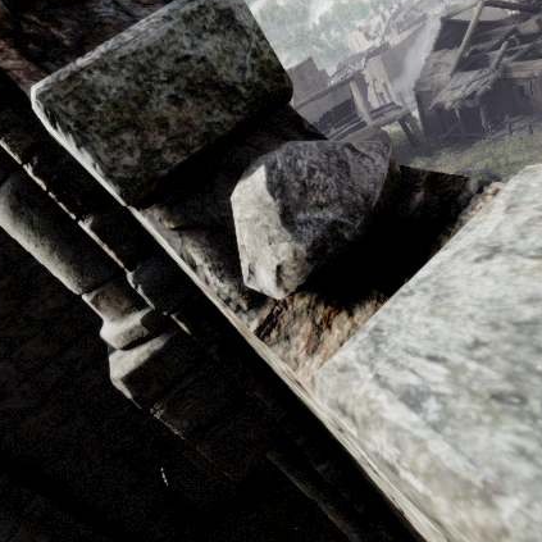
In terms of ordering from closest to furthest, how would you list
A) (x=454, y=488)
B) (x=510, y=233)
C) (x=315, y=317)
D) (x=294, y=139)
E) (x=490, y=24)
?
1. (x=454, y=488)
2. (x=510, y=233)
3. (x=315, y=317)
4. (x=294, y=139)
5. (x=490, y=24)

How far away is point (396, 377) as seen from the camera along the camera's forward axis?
756mm

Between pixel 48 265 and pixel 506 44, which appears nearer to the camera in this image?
pixel 48 265

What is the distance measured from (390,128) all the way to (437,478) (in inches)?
1865

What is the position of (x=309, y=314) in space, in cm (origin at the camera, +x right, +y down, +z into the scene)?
(13, 14, 131)

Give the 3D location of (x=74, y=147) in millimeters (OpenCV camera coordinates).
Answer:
(-670, -420, 1520)

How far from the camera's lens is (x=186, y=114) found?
1575 mm

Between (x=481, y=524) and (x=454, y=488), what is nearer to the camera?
(x=481, y=524)

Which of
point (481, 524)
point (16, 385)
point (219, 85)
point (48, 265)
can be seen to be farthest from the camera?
point (16, 385)

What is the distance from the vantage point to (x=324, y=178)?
123 cm

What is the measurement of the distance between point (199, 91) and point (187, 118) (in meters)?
0.11

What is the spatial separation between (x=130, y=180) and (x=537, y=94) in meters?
29.8

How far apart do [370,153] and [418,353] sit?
711 millimetres

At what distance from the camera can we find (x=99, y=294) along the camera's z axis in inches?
104

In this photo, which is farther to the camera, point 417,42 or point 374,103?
point 374,103

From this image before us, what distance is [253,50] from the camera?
1.62 metres

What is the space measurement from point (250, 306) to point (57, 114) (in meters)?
0.89

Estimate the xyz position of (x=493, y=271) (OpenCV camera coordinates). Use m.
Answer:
(0.47, 0.00, 0.82)

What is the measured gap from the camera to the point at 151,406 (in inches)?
104

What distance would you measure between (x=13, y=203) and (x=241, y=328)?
58.2 inches

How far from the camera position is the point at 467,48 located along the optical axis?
29.5 m

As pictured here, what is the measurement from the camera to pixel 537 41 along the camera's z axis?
83.2ft

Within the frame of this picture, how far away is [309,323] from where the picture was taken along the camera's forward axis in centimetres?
129
